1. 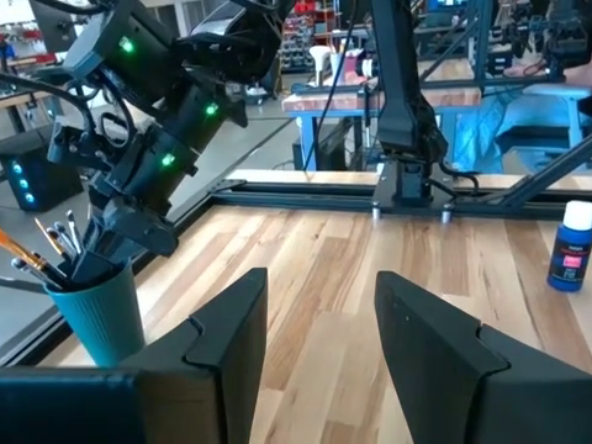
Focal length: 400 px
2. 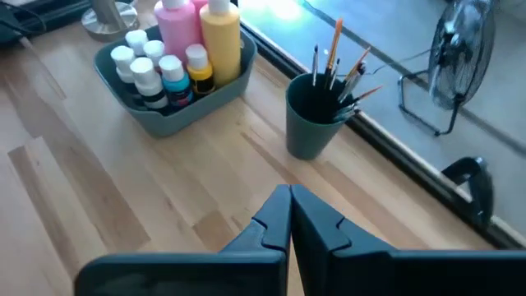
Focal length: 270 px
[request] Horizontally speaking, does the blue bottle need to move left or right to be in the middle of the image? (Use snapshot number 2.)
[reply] right
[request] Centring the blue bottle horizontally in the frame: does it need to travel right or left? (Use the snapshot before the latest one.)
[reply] left
